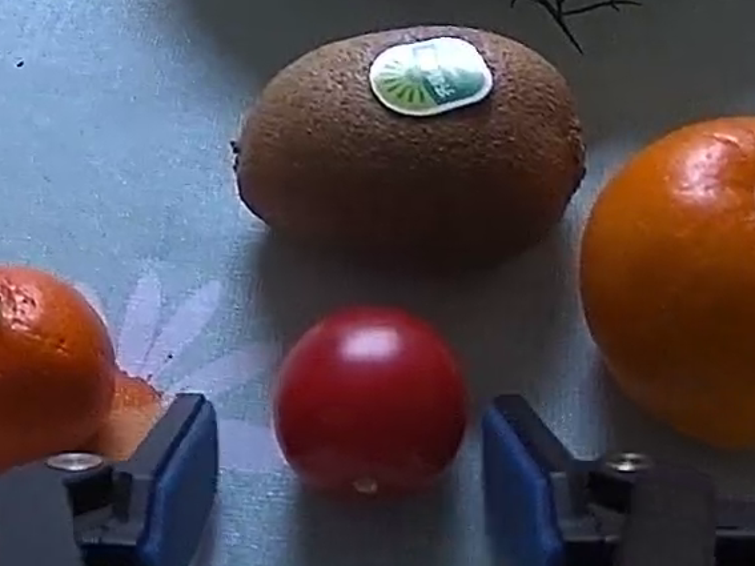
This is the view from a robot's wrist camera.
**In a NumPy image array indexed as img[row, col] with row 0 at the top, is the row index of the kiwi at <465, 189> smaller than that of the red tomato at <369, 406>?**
Yes

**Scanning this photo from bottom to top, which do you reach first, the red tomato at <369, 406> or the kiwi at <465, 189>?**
The red tomato

